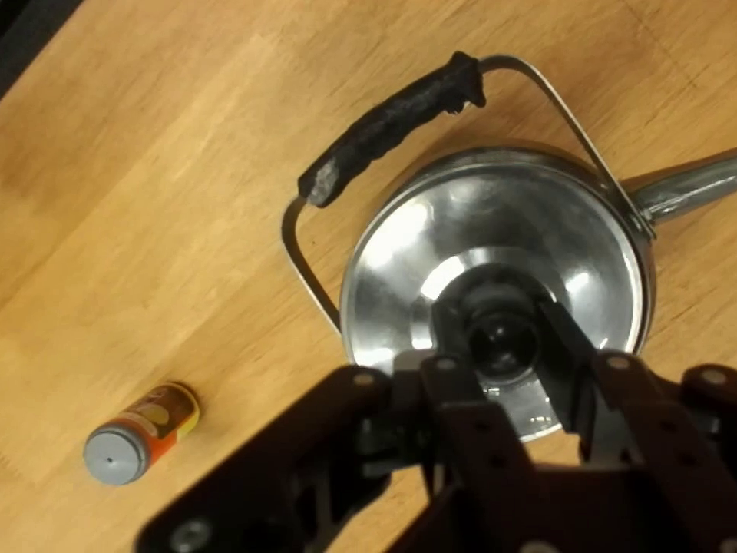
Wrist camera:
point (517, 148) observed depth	17.2 cm
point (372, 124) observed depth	19.4 cm
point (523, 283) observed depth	16.5 cm
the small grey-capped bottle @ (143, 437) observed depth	24.9 cm
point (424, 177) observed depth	17.2 cm
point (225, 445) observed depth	29.8 cm
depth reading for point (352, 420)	10.8 cm
